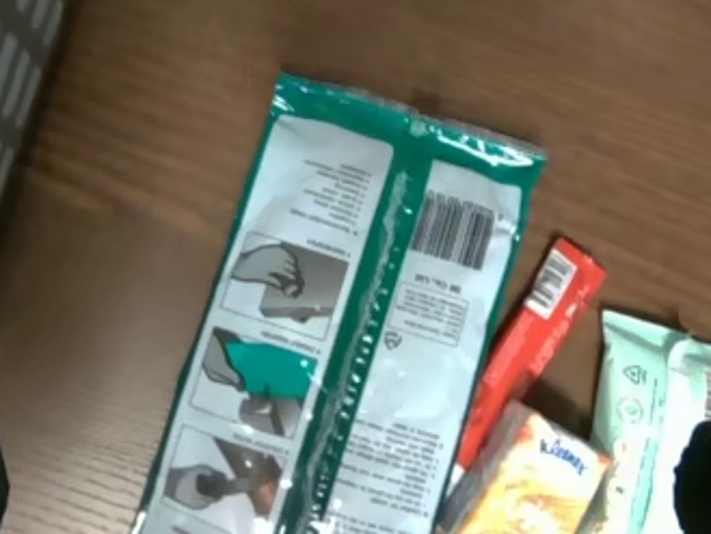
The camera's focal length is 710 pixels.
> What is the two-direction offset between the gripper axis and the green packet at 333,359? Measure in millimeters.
left: 2, down: 135
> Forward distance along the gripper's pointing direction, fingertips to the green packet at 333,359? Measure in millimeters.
194
